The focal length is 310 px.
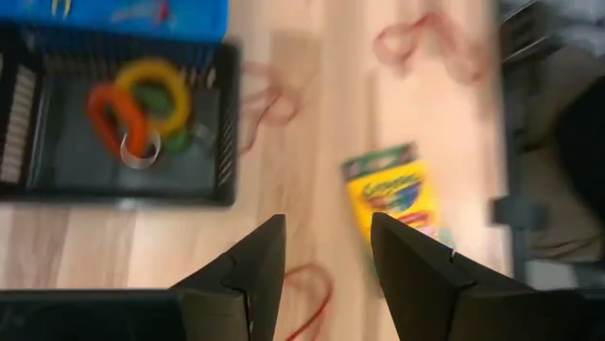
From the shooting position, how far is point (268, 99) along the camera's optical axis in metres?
0.258

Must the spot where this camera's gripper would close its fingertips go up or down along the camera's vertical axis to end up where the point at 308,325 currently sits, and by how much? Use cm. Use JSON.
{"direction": "down", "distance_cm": 9.8}

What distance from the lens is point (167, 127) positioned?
0.219 metres

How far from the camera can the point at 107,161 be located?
0.222 metres

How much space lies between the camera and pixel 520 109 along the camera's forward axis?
0.305 m

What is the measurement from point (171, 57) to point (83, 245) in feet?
0.475

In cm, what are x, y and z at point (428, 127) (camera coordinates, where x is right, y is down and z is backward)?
(11.6, -4.3, -28.6)

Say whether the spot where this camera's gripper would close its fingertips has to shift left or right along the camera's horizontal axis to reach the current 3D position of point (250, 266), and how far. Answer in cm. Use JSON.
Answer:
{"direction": "left", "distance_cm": 2.2}

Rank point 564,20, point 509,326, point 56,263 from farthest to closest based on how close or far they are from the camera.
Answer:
point 564,20 > point 56,263 > point 509,326

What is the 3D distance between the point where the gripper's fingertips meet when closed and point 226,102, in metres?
0.146

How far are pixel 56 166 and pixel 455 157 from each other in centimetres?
32.6

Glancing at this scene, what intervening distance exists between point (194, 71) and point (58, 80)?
101mm

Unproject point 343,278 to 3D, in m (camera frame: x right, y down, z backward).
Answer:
(0.031, 0.085, -0.246)

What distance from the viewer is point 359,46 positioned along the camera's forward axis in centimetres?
28.5

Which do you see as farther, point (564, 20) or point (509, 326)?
point (564, 20)

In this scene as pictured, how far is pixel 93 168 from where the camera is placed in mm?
219

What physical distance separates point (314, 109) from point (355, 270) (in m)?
0.139

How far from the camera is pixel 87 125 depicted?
0.733 feet

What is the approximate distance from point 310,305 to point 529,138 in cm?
27.2

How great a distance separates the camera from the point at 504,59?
0.303 m

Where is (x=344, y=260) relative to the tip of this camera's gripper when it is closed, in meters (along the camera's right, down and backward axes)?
(0.022, 0.052, -0.139)

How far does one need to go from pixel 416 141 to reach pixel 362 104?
6.0 cm

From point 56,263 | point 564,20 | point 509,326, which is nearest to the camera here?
point 509,326

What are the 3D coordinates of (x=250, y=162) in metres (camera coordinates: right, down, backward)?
(-0.043, -0.009, -0.246)

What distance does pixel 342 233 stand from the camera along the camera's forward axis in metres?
0.252

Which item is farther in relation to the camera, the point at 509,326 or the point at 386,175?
the point at 386,175

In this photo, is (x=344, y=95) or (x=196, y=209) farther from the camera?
(x=344, y=95)
